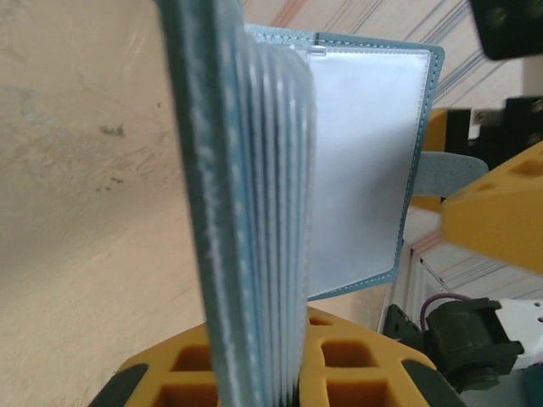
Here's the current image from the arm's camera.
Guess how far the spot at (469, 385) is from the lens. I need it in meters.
Around 0.353 meters

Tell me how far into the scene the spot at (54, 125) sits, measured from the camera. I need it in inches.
Around 13.6 inches

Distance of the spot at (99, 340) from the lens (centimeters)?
Around 25.9 centimeters

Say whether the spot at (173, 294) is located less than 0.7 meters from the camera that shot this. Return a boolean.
True

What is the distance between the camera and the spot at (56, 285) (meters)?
Around 0.263 meters

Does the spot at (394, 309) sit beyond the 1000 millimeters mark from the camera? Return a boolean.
False

